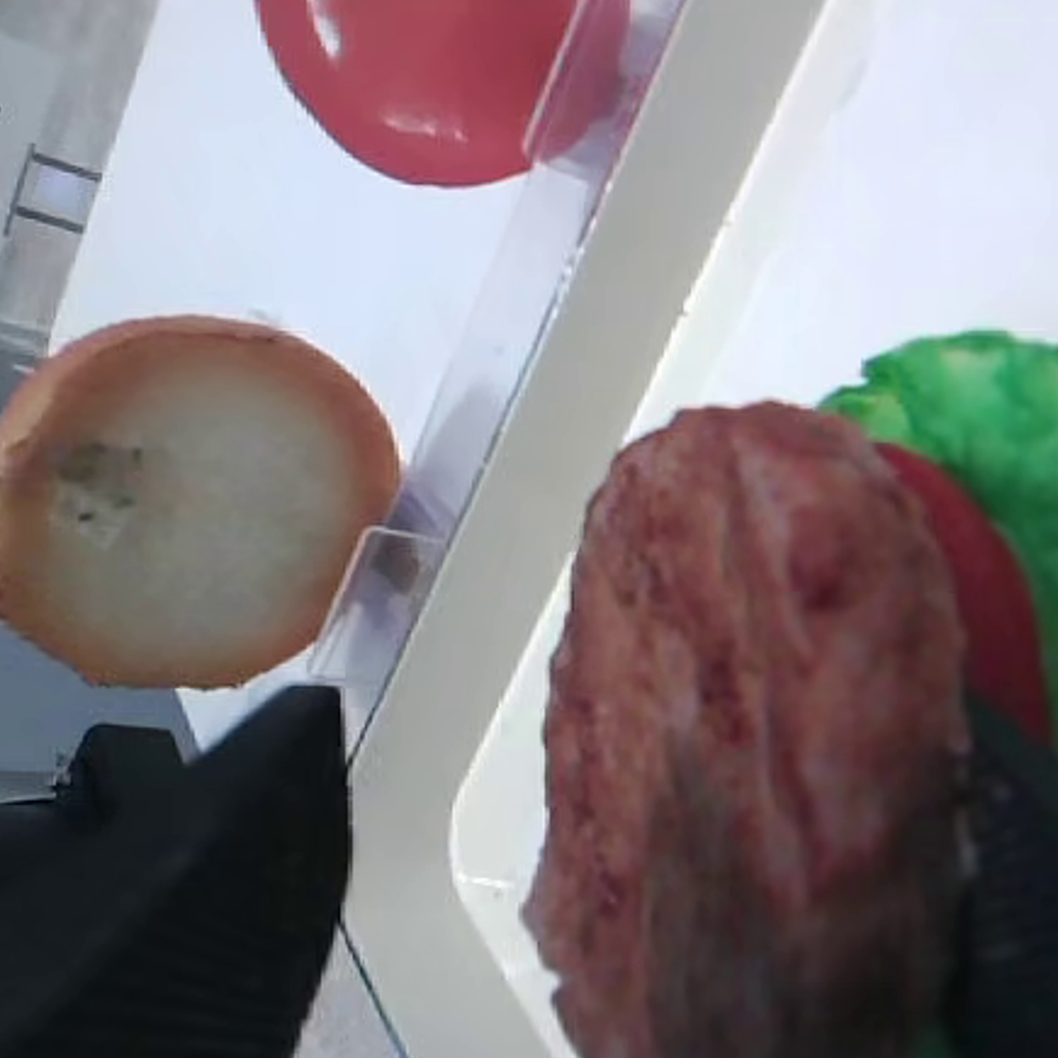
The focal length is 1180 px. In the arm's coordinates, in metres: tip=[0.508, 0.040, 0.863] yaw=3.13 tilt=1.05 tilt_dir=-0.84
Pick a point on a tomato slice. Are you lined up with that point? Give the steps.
Tomato slice: pixel (1003, 662)
Spot straight below the gripper: (1007, 800)
Error right in the image ~ 0.020 m
Error up in the image ~ 0.013 m
Image right, in the arm's axes = (cos(yaw), sin(yaw)) = (cos(3.13), sin(3.13)) = (-1.000, 0.012)
Image up, in the arm's axes = (-sin(yaw), cos(yaw)) = (-0.012, -1.000)
Move = error right * image right + error up * image up = 0.020 * (-1.000, 0.012) + 0.013 * (-0.012, -1.000) = (-0.020, -0.013) m
New position = tip + move = (0.508, 0.040) + (-0.020, -0.013) = (0.488, 0.027) m
Distance to move = sqrt((-0.020)**2 + (-0.013)**2) = 0.024 m
Lined up (within 0.02 m)? 0.024 >= 0.02, so no
